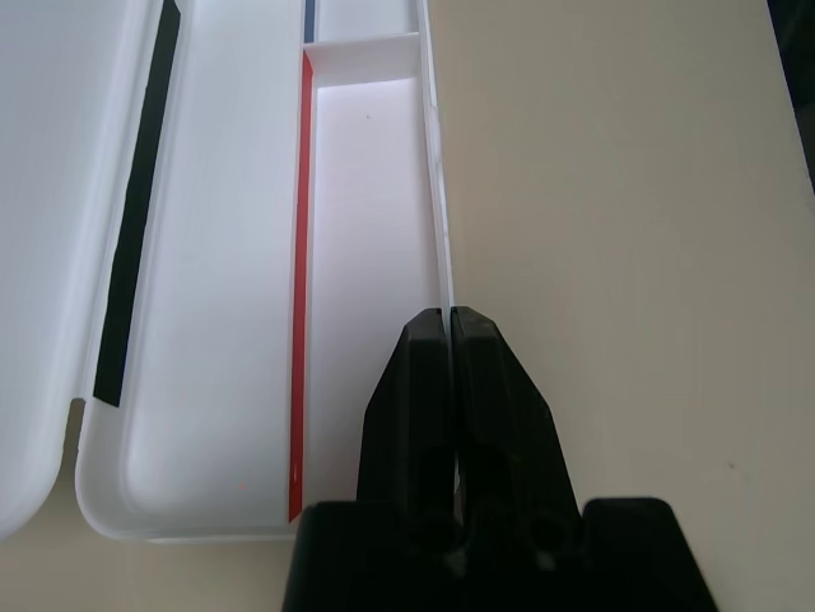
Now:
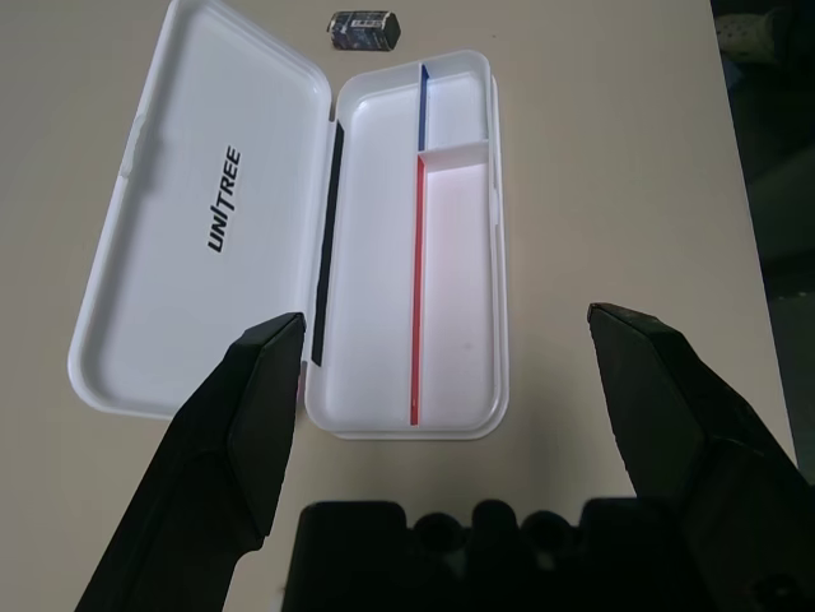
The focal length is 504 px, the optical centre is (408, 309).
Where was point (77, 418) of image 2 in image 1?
out of view
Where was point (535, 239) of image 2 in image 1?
[492, 192]
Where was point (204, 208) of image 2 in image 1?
out of view
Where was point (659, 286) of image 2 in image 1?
[687, 270]
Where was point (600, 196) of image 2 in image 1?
[588, 131]
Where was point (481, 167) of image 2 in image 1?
[408, 83]
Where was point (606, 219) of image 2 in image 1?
[600, 165]
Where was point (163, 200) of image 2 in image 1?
out of view
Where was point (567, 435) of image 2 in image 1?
hidden
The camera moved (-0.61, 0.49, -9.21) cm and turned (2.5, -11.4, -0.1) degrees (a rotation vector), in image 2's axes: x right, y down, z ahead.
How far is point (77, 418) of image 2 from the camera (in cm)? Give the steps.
Match in image 1: out of view, so can't triangulate
Depth by eye ≈ 25.3 cm
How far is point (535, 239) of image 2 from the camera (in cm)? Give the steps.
Match in image 1: (492, 192)
Lens distortion: small
Corrected for the turn = (492, 192) rotated by (-2.5, 11.4, 0.1) degrees = (599, 209)
Disparity in x = 599 - 535 = 64 px
Pixels from centre = 599 - 408 = 191 px
Depth = (focal length × move right - pixels from centre × move ahead) / disparity = (504 × (-0.61) - 191 × (-9.21)) / 64 = (-307.44 - (-1759.11)) / 64 = 1451.67 / 64 = 22.7 cm
